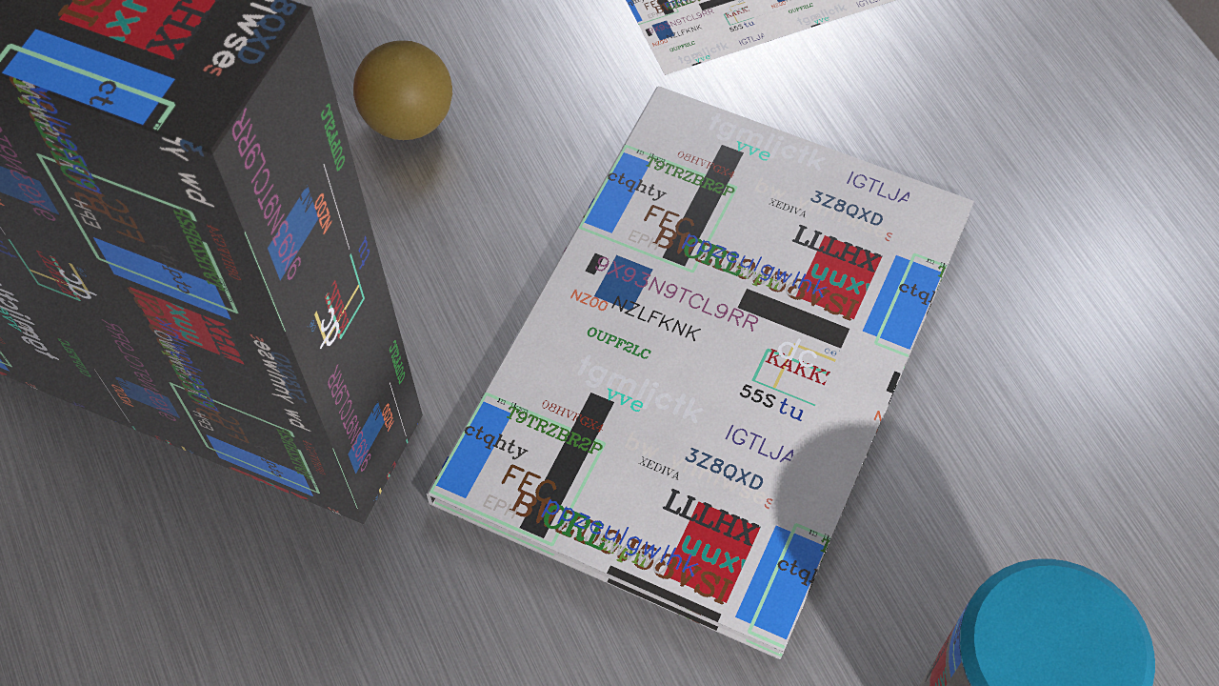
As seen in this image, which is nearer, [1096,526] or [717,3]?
[1096,526]

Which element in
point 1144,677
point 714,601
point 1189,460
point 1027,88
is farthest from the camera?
point 1027,88

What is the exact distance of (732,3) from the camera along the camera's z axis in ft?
2.674

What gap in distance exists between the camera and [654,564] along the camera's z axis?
654mm

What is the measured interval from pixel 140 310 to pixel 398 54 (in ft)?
0.751

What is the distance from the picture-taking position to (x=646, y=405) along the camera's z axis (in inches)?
27.14

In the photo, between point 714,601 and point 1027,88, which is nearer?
point 714,601

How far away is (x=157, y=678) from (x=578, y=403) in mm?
214

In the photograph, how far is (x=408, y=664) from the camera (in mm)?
647

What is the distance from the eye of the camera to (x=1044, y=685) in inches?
20.31

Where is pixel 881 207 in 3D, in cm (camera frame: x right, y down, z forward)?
(13.1, -6.5, 73.8)

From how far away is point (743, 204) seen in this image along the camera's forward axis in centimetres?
74.0

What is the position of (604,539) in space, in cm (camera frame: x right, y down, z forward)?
(-0.2, 8.4, 65.9)

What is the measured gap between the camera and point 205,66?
17.52 inches

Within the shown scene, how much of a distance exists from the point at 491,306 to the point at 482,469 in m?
0.090

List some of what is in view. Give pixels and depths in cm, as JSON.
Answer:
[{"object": "ball", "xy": [402, 90], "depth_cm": 73.6}]

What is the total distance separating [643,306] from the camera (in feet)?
2.342

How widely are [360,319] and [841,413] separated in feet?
0.743
